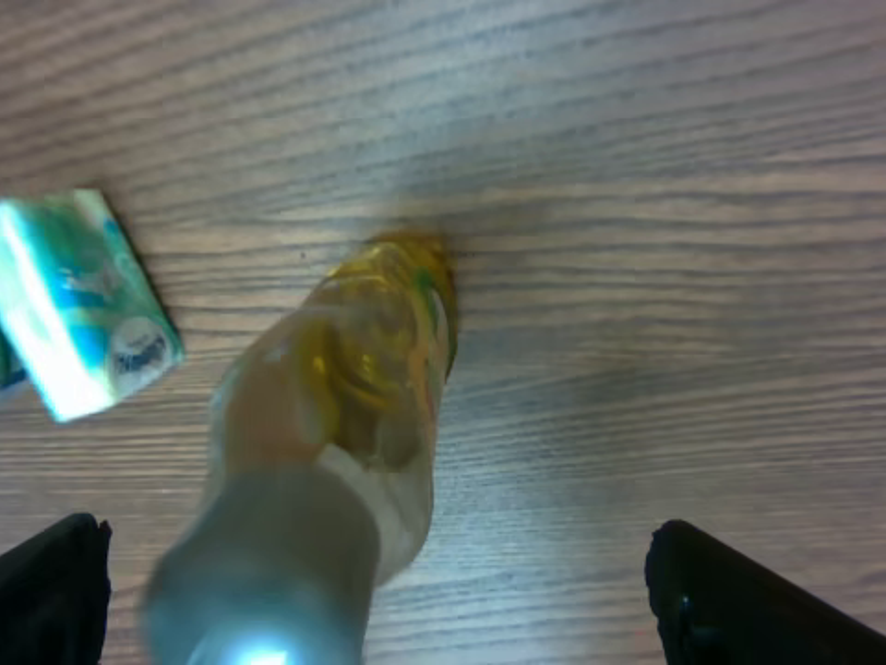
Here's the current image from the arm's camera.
Prompt: What horizontal-and-vertical displacement aligns the gripper with the yellow bottle?
Response: left 11 mm, then up 12 mm

Prompt: How far do the fingertips need to slide left or right to match up with the teal packet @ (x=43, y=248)?
Response: left 114 mm

Prompt: Approach-axis distance from fingertips to the teal packet, please.
Response: ~114 mm

Prompt: Before grasping, in my camera's picture, do I need to go up or down to point straight at the teal packet?
Response: up

Prompt: How far back from the lens is the yellow bottle?
Response: ~82 mm

